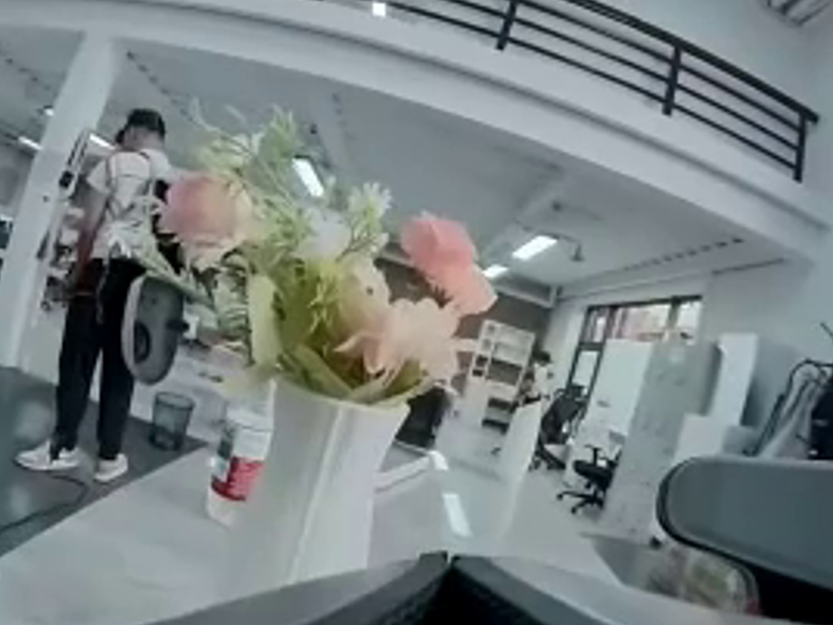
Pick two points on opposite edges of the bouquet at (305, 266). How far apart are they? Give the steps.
True span ≈ 16.9 cm
Edges: (176, 184), (454, 361)
Span in the image = √((454 − 176)² + (361 − 184)²) = 330 px
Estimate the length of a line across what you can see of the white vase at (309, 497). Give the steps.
True span ≈ 6.7 cm
Edges: (257, 484), (371, 513)
Span in the image = √((371 − 257)² + (513 − 484)²) = 118 px
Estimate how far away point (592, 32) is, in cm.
311.5
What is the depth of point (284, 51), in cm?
267.6
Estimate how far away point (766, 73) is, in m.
3.332
